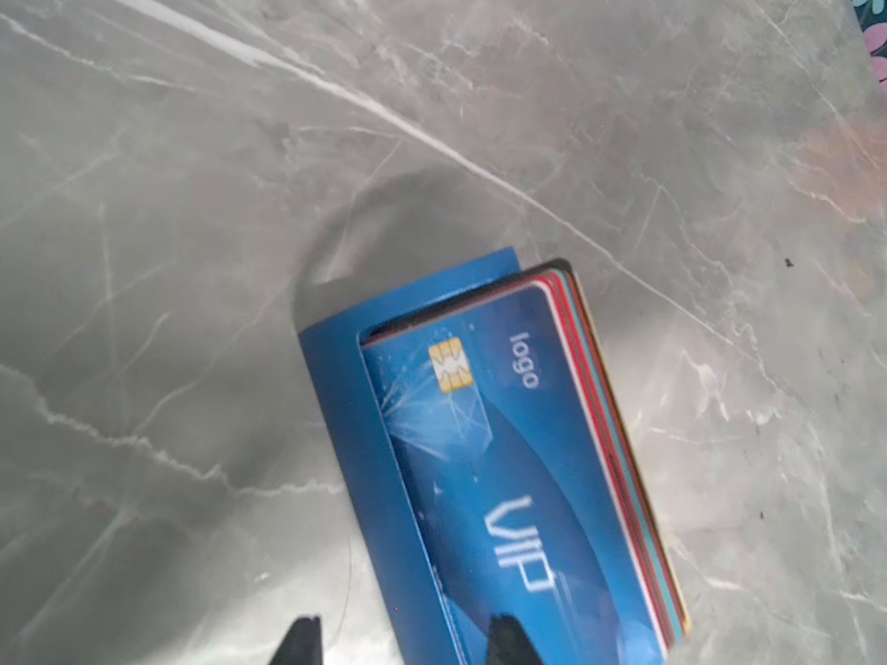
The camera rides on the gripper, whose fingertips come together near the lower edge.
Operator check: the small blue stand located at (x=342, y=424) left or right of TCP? Left
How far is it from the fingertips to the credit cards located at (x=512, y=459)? 5.0 centimetres
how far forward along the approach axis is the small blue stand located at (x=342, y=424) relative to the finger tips 6.0 centimetres
